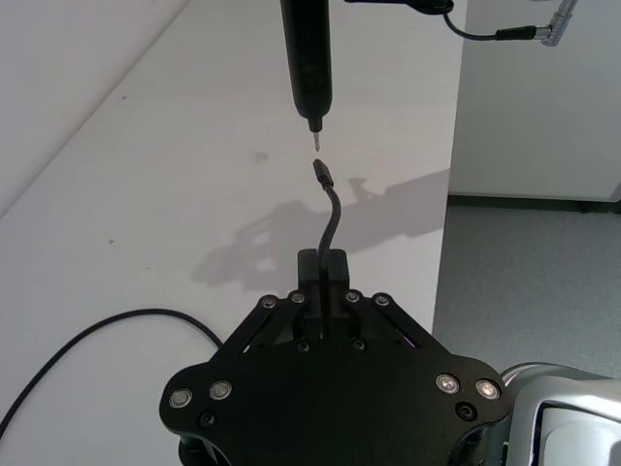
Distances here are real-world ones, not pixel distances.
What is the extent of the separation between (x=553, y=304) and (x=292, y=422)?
4.095 feet

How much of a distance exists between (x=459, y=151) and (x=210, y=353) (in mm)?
1094

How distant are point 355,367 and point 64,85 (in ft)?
1.912

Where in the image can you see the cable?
(334,218)

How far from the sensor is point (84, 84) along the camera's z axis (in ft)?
1.767

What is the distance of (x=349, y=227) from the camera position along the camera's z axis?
362 mm

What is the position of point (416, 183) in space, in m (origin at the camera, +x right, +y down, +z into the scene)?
(0.104, -0.053, 0.377)

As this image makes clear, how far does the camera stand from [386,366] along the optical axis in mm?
105

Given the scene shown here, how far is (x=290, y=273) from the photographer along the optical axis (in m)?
0.347

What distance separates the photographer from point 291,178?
0.411 m

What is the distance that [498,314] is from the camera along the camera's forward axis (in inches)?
44.02

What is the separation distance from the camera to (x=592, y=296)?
1.100 m

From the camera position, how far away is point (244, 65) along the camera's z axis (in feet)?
1.806

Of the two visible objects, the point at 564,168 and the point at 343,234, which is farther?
the point at 564,168

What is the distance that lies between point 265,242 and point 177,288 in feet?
0.309

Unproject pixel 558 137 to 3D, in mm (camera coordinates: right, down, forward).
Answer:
(694, -281, 1064)

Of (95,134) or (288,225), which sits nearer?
(288,225)

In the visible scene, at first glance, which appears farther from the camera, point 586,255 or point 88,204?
point 586,255
